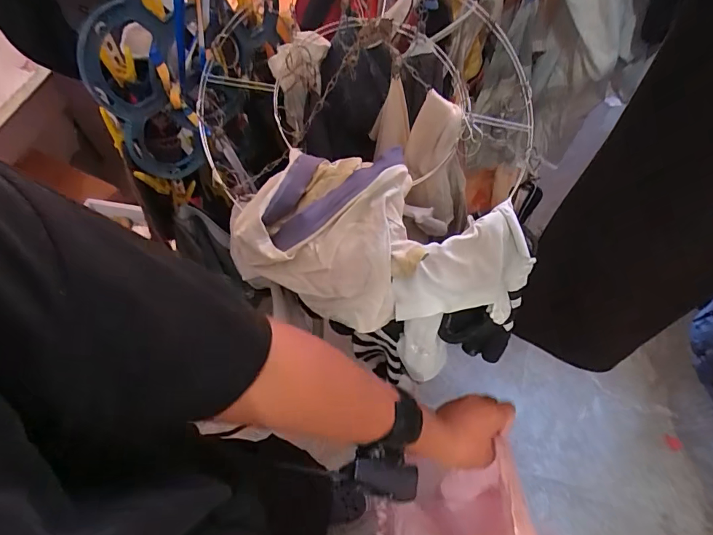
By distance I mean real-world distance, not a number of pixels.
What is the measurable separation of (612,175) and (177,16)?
0.44 m

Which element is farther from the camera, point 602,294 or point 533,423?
point 533,423

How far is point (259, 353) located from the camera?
31.5 centimetres

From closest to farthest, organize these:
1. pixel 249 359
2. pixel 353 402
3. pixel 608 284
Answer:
pixel 249 359, pixel 353 402, pixel 608 284

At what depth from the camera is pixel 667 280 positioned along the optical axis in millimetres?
475

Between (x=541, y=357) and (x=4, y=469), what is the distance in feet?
3.96

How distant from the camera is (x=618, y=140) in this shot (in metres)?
0.38

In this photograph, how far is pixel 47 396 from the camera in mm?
191

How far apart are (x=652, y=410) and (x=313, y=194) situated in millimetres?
1204

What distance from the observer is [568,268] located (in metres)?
0.48

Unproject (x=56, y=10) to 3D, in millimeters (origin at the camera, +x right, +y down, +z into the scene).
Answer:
(-305, -262, 455)

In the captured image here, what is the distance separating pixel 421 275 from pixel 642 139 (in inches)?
9.07

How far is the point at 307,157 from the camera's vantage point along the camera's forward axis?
426 millimetres

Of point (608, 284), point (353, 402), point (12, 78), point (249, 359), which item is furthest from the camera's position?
point (12, 78)

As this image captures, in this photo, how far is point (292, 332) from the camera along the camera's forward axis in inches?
13.37

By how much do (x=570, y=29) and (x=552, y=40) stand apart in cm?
8.7

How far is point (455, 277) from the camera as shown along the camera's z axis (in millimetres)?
419

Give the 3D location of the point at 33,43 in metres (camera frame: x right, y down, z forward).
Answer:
(-0.341, -0.238, 0.474)

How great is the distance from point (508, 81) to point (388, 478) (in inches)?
25.29

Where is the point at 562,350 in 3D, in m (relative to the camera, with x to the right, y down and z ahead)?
(0.279, 0.112, 0.593)

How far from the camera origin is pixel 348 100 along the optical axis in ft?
1.79

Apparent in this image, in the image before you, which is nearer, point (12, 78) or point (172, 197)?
point (172, 197)

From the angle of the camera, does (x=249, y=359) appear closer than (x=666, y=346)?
Yes
